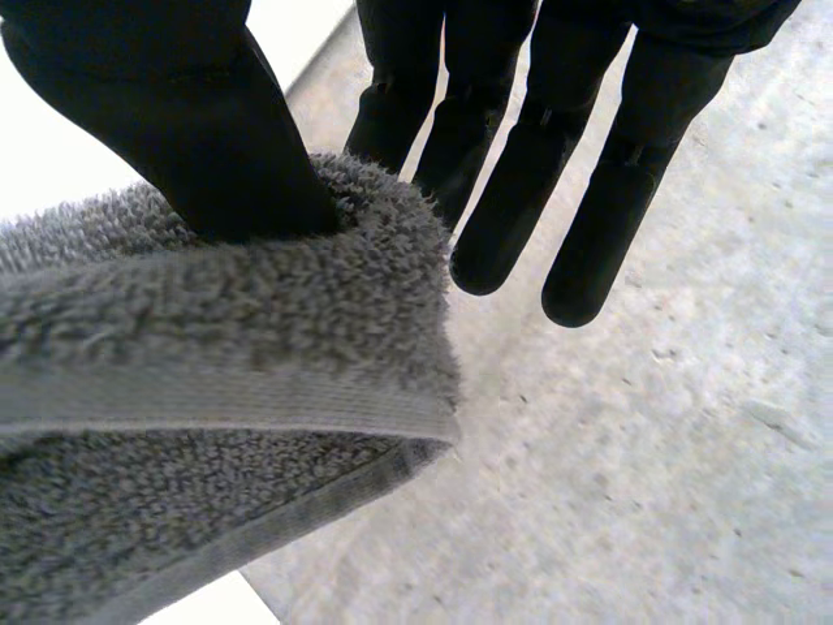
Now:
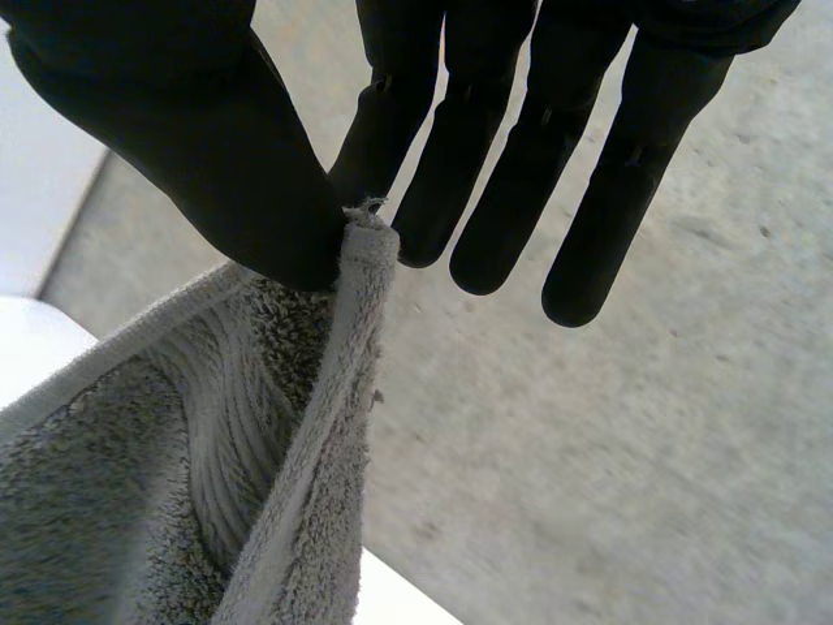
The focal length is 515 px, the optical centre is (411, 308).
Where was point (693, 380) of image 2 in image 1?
[759, 593]
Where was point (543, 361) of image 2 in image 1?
[587, 537]
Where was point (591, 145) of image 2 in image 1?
[657, 311]
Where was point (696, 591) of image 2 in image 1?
out of view
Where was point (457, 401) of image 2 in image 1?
[487, 566]
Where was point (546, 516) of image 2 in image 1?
out of view
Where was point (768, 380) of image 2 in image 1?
out of view
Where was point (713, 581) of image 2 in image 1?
out of view
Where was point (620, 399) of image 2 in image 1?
[671, 598]
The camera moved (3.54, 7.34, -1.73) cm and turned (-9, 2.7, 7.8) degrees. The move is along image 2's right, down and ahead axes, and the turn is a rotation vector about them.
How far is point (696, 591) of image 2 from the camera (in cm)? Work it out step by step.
Match in image 1: out of view, so can't triangulate
Estimated depth ≈ 57.2 cm
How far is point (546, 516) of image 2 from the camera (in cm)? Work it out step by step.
Match in image 1: out of view, so can't triangulate
Estimated depth ≈ 62.6 cm
